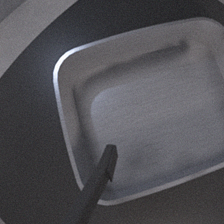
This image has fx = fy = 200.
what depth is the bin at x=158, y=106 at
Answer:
25.2 centimetres
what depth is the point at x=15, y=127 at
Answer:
28.5 centimetres
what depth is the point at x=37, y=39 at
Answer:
31.3 centimetres
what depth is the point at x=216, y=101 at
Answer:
24.0 centimetres
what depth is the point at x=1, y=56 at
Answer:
146.8 centimetres
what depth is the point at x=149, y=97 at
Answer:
25.7 centimetres
